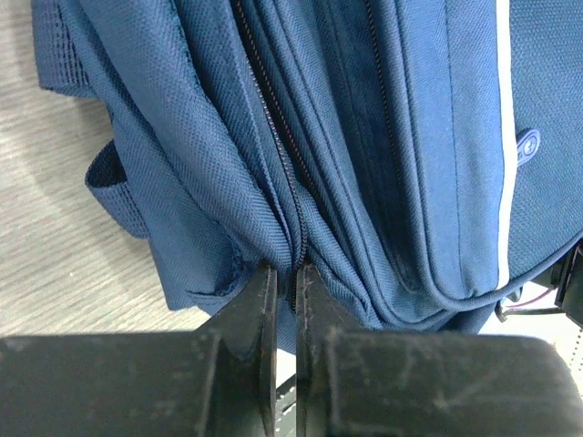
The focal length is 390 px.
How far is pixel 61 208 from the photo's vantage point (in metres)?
0.165

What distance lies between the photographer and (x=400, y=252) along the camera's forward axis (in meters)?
0.163

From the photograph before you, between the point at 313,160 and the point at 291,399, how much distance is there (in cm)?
22.8

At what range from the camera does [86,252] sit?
17.7 cm

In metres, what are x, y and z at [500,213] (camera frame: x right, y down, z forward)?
(0.095, -0.002, 0.179)

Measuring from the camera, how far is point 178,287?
6.30 inches

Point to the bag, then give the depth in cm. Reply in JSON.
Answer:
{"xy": [378, 137], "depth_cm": 14.2}

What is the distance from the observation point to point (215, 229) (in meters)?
0.142

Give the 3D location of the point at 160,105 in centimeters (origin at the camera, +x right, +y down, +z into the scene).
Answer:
(-3.7, -3.2, 11.1)

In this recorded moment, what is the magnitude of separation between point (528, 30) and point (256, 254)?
0.480 feet

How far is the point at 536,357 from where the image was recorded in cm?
3.3

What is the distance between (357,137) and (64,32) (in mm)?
101

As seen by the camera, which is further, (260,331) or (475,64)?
(475,64)

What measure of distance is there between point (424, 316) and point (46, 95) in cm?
18.6

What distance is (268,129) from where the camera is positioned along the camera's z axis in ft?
0.397

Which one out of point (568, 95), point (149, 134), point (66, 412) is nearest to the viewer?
point (66, 412)

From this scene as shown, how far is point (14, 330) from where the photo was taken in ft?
0.549

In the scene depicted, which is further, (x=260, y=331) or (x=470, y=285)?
(x=470, y=285)
